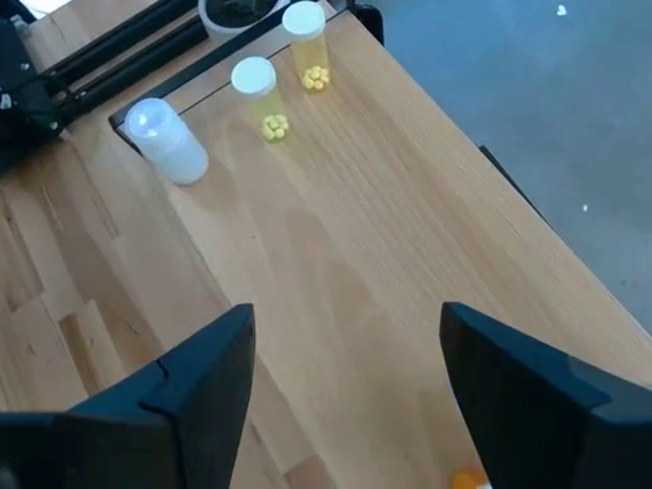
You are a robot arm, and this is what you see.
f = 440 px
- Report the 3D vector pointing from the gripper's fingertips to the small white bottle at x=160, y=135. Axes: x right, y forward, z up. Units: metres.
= -0.104, 0.159, 0.086
